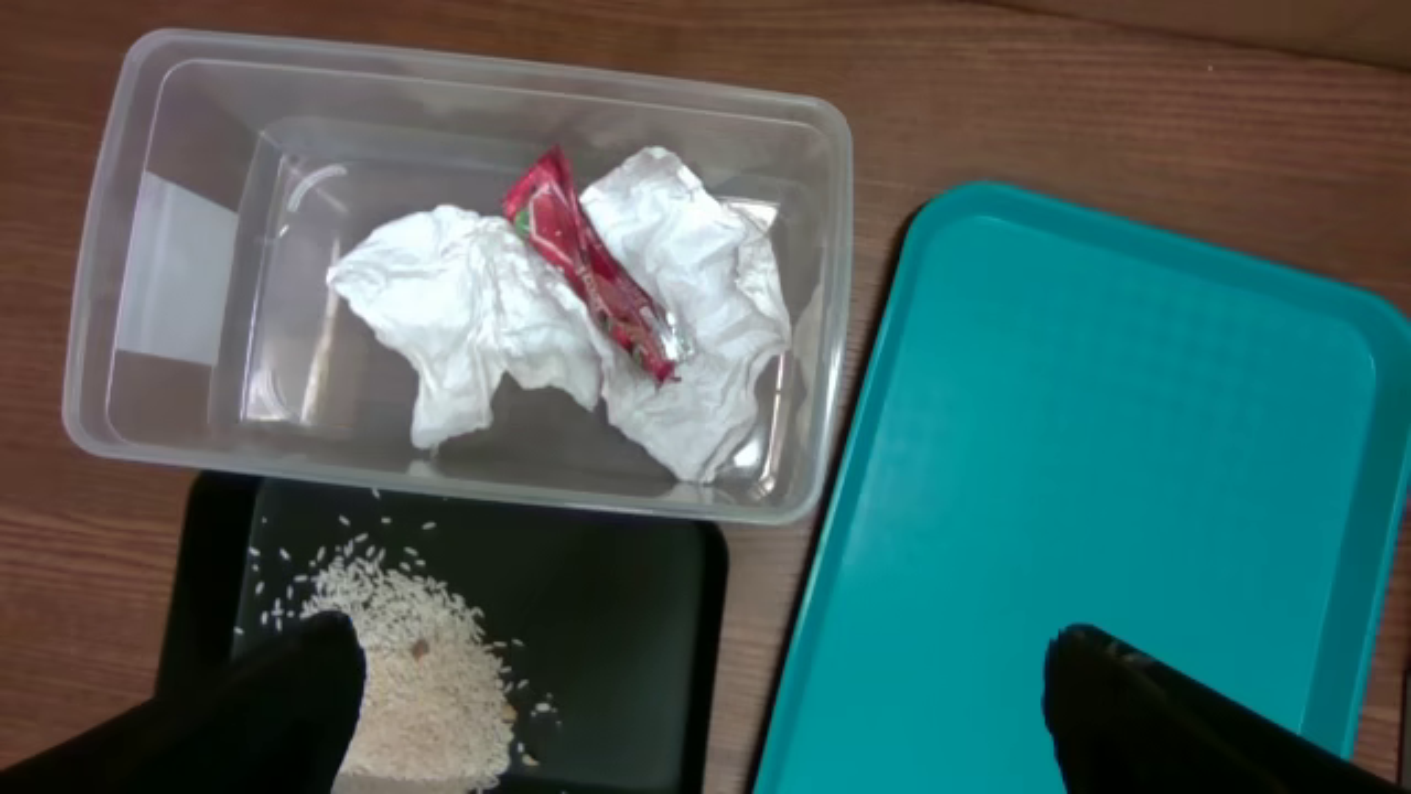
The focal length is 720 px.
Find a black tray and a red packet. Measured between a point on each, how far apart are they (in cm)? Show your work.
Black tray: at (596, 585), depth ≈ 39.2 cm
Red packet: at (545, 217), depth ≈ 36.5 cm
Offset across the image ≈ 19.6 cm
Depth offset = 39.2 − 36.5 = 2.7 cm
Distance = √(offset across the image² + depth offset²) = √(19.6² + 2.7²) = 19.8 cm
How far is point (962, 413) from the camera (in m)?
0.41
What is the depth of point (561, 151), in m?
0.36
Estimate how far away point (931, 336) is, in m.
0.41
